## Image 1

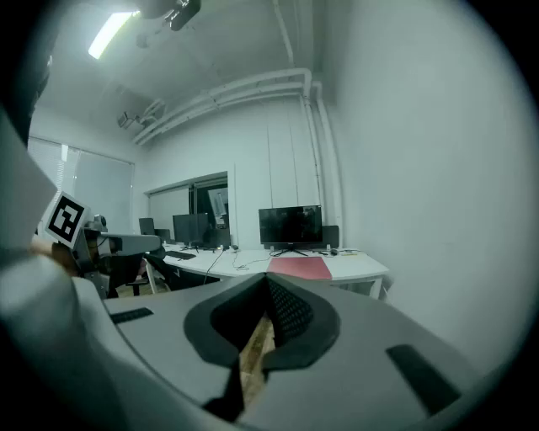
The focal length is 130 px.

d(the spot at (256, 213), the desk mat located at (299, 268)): 86 cm
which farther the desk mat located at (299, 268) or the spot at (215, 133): The spot at (215, 133)
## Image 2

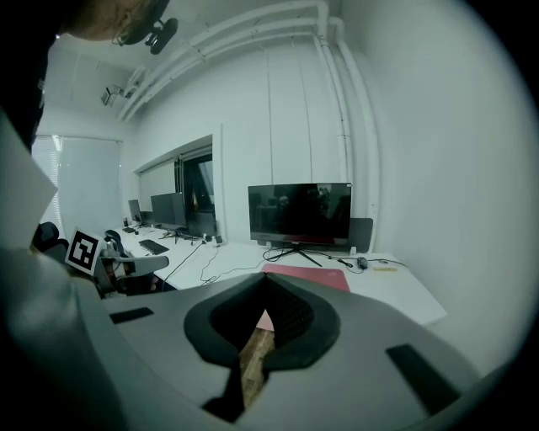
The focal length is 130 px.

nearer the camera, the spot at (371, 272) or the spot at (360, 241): The spot at (371, 272)
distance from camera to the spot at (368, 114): 63 cm
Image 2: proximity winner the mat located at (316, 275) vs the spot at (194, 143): The mat located at (316, 275)
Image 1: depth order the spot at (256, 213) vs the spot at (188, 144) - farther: The spot at (188, 144)
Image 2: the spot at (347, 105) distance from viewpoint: 71 cm
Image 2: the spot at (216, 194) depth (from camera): 115 cm
